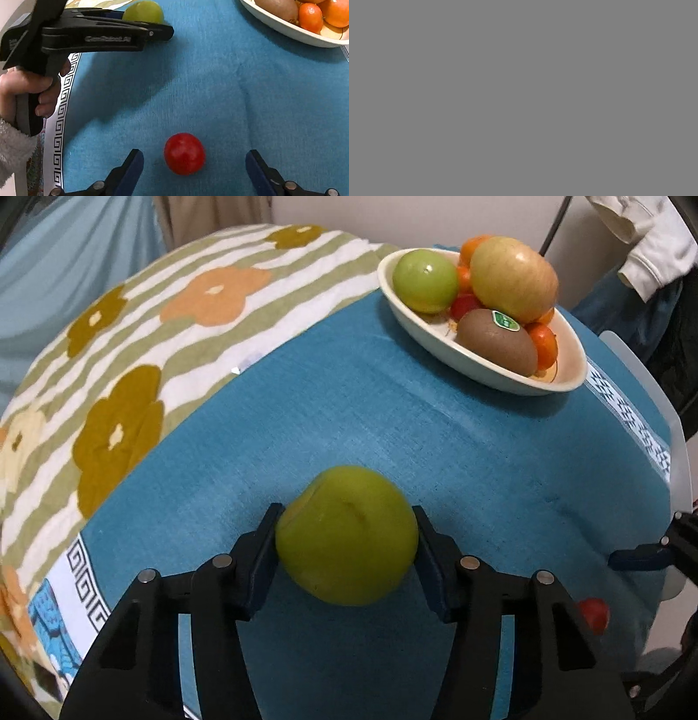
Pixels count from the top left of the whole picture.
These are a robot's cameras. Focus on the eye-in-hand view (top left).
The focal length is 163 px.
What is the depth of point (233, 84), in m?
0.149
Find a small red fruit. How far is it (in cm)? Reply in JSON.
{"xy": [184, 153], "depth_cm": 11.3}
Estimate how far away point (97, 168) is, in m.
0.147
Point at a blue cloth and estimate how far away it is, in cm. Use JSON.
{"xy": [246, 88], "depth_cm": 14.5}
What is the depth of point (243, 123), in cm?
13.6
